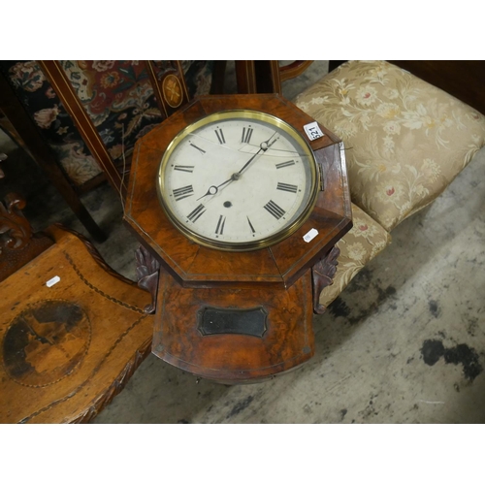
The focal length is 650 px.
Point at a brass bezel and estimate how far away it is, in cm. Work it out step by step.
Position in the image: (249, 243)
Opposite edges: (156, 183), (317, 179)
Apparent size = √((317 − 156)² + (183 − 179)²) = 161 px
True size ≈ 30.4 cm
Depth = focal length × true size ÷ apparent size = 650 × 30.4 ÷ 161 = 122.7 cm
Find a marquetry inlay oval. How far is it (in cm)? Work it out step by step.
Position in the image: (172, 90)
Opposite edges: (169, 74), (176, 107)
Apparent size = √((176 − 169)² + (107 − 74)²) = 34 px
True size ≈ 7.1 cm
Depth = focal length × true size ÷ apparent size = 650 × 7.1 ÷ 34 = 135.7 cm
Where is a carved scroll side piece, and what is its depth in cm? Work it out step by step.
Position in the image: (324, 276)
Opposite edges: (314, 312), (334, 246)
Apparent size = √((334 − 314)² + (312 − 246)²) = 69 px
True size ≈ 13.6 cm
Depth = focal length × true size ÷ apparent size = 650 × 13.6 ÷ 69 = 128.1 cm
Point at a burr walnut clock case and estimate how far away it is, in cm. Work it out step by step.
Position in the image: (236, 232)
Opposite edges: (230, 381), (243, 96)
Apparent size = √((243 − 230)² + (381 − 96)²) = 285 px
True size ≈ 53.3 cm
Depth = focal length × true size ÷ apparent size = 650 × 53.3 ÷ 285 = 121.6 cm
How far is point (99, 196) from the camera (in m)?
1.960
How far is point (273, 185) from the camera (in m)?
1.218
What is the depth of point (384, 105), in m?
1.565
